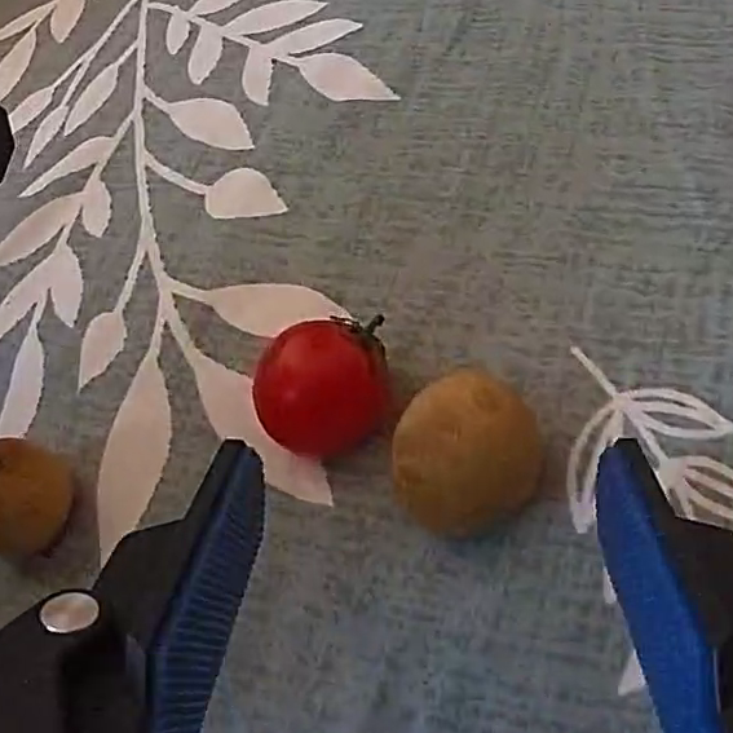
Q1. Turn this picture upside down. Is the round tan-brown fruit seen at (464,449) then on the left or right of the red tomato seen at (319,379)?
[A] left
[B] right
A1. A

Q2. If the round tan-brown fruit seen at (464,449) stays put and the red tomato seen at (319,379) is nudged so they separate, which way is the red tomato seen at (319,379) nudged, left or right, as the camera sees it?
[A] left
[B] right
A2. A

